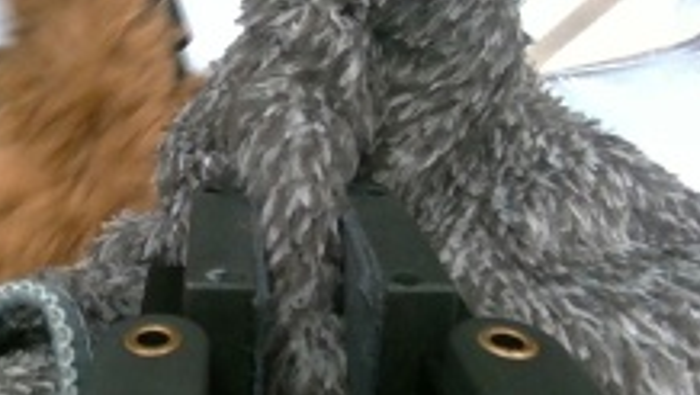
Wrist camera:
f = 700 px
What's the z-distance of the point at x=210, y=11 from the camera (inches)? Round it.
The camera is 13in from the point at x=210, y=11.
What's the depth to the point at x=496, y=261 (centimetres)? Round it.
12cm, roughly.
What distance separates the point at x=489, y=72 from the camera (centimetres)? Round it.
Approximately 12cm.
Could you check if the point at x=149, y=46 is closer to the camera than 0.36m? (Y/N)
Y
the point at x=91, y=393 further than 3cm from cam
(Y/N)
Y
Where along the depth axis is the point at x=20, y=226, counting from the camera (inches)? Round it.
Somewhere near 6in.
